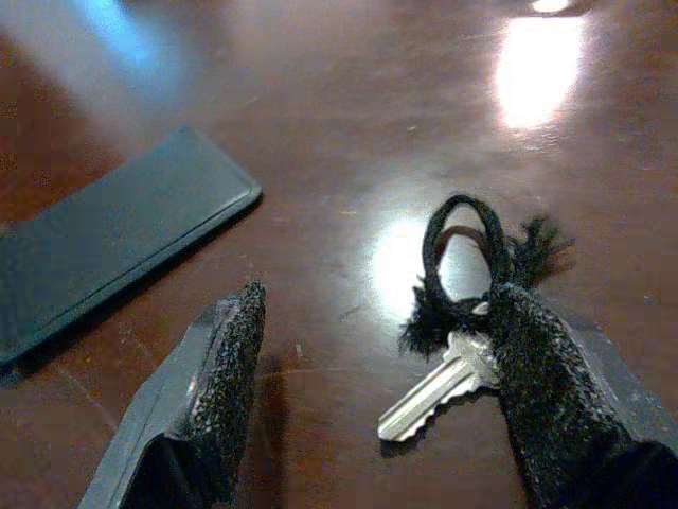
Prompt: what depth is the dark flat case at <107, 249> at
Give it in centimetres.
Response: Maybe 14.5 centimetres.

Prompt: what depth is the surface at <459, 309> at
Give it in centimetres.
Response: Maybe 11.1 centimetres.

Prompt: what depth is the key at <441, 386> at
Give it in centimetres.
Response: Maybe 10.3 centimetres.

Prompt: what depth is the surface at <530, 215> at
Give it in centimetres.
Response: Maybe 12.8 centimetres.

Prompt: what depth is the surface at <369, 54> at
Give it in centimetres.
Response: Maybe 19.2 centimetres.

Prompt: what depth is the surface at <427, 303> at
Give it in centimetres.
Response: Maybe 11.8 centimetres.

